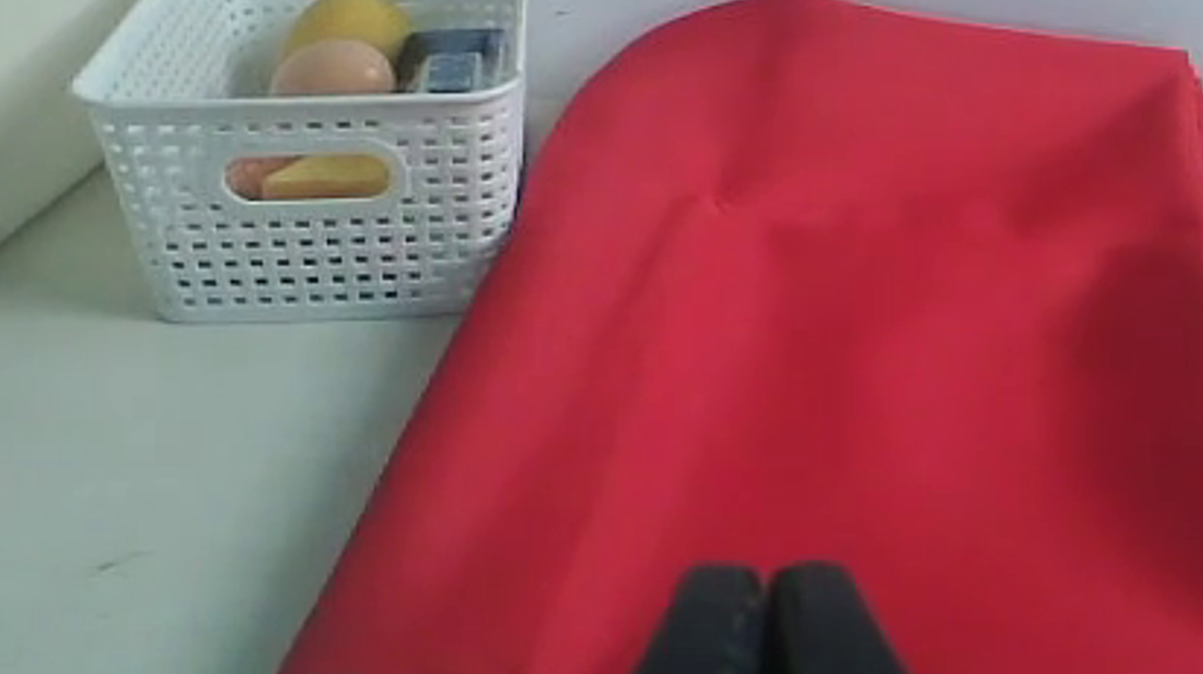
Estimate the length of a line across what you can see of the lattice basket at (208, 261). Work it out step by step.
Physical size ≈ 14.0 cm
Edges: (91, 118), (524, 118)
Size in pixels = 524 − 91 = 433 px
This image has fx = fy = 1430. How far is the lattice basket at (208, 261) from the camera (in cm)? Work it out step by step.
Distance = focal length × physical size / size in pixels = 1430 × 14.0 / 433 = 46.2 cm
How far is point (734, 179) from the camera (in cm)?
58.3
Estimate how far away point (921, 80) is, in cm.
62.0
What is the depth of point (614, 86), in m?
0.63
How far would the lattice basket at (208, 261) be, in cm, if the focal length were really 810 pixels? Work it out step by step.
Distance = focal length × physical size / size in pixels = 810 × 14.0 / 433 = 26.2 cm
